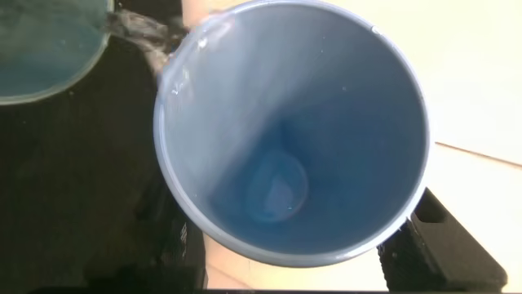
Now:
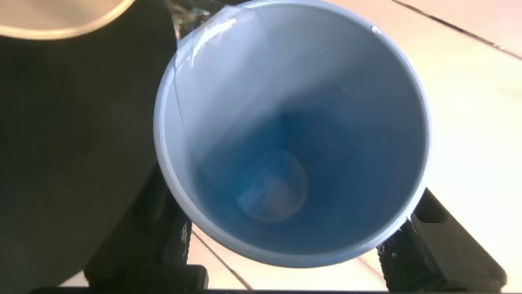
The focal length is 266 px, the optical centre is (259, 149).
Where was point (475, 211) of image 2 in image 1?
out of view
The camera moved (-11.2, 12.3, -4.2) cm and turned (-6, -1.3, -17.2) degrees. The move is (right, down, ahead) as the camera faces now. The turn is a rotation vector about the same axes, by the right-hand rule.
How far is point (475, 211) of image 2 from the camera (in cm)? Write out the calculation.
Same point in image 1: out of view, so can't triangulate
Depth ≈ 32.6 cm
